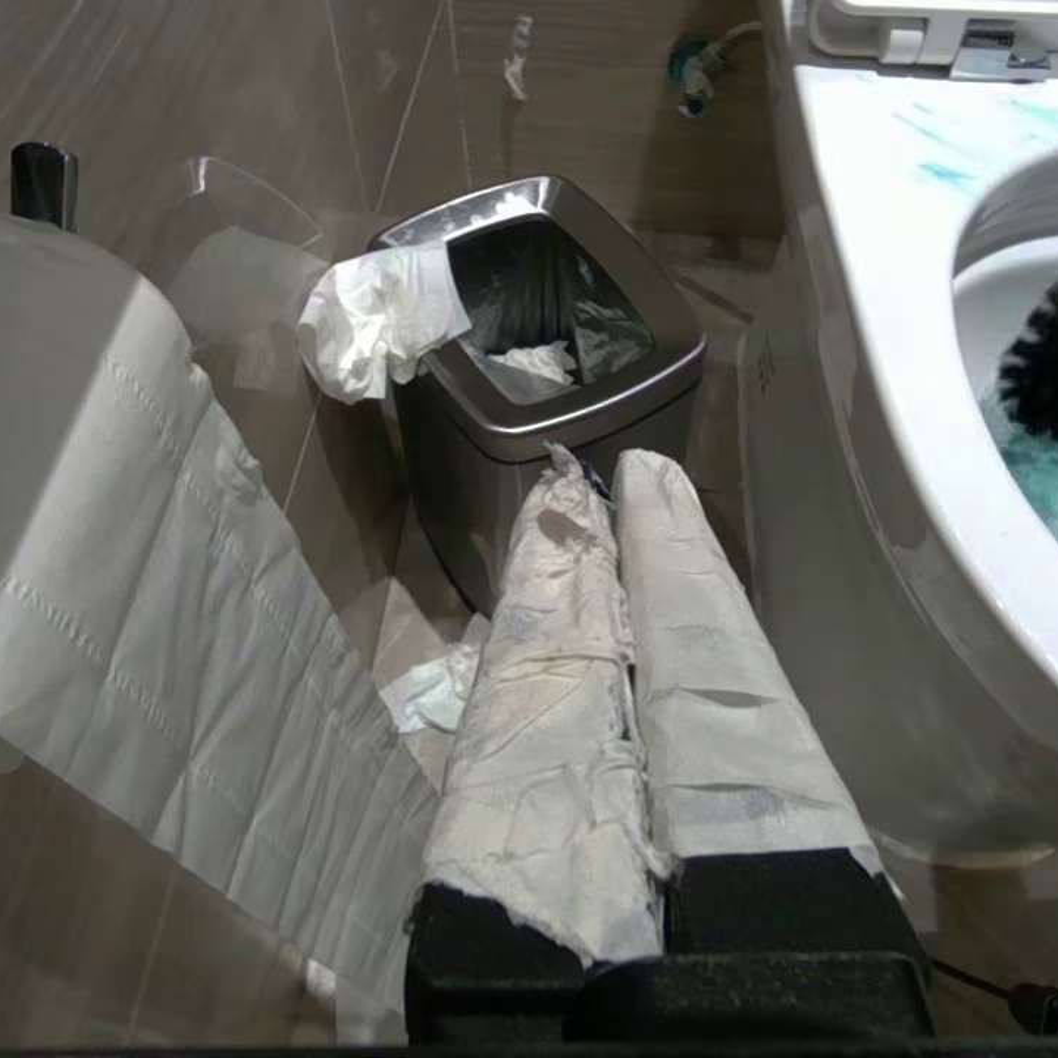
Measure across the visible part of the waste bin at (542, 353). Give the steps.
Real size ≈ 22.0 cm
Edges: (403, 444), (665, 274)
Size in pixels = √((665 − 403)² + (444 − 274)²) = 312 px
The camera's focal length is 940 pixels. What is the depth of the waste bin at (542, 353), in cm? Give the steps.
Depth = focal length × real size ÷ size in pixels = 940 × 22.0 ÷ 312 = 66.3 cm
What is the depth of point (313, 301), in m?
0.59
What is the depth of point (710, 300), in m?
1.06
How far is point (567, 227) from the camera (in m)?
0.69
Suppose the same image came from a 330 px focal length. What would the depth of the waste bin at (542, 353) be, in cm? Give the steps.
Depth = focal length × real size ÷ size in pixels = 330 × 22.0 ÷ 312 = 23.3 cm
